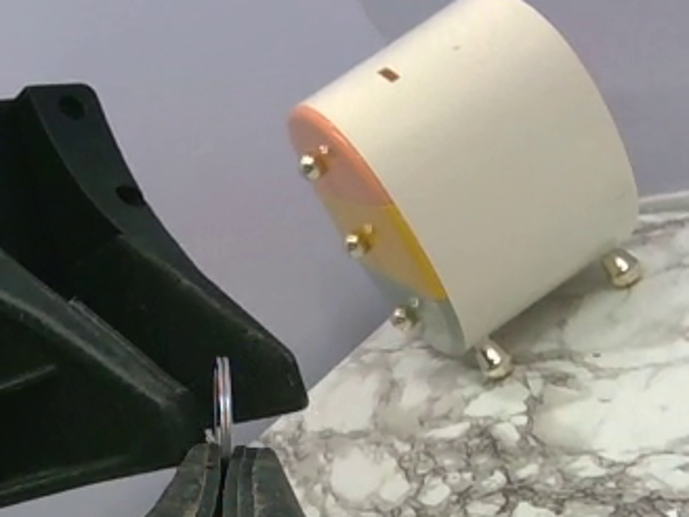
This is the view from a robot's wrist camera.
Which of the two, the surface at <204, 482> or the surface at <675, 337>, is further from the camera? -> surface at <675, 337>
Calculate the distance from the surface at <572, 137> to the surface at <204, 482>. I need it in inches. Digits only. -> 21.0
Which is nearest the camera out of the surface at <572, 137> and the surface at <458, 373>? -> surface at <572, 137>
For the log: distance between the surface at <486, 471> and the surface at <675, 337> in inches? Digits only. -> 6.2
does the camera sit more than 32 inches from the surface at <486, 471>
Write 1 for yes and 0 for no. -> 0
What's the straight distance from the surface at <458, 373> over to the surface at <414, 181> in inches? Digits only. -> 7.9
